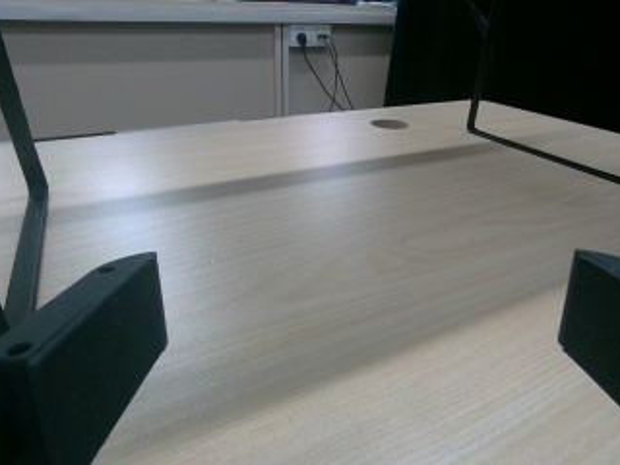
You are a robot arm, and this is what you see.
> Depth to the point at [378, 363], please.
Roughly 17 cm from the viewpoint.
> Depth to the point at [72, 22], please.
Roughly 138 cm from the viewpoint.
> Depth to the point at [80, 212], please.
Roughly 30 cm from the viewpoint.
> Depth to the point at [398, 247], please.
Roughly 26 cm from the viewpoint.
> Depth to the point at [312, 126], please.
Roughly 51 cm from the viewpoint.
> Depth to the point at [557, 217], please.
Roughly 30 cm from the viewpoint.
